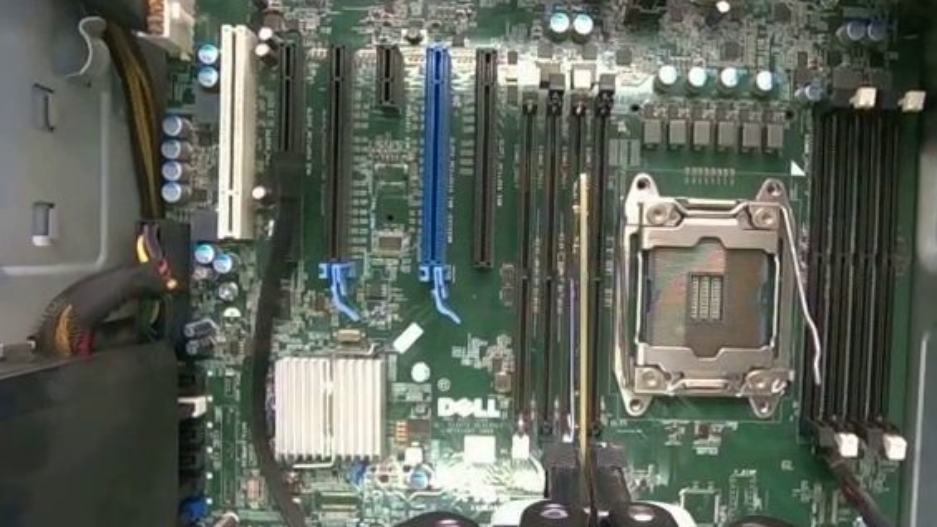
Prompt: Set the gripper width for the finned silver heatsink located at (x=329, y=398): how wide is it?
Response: I'd put it at 4.5 centimetres.

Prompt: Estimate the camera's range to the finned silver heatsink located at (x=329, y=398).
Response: Depth: 27.3 centimetres.

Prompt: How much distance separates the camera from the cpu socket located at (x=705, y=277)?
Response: Roughly 27.7 centimetres from the viewpoint.

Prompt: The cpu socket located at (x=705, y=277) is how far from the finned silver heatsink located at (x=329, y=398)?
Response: Close to 16.6 centimetres.

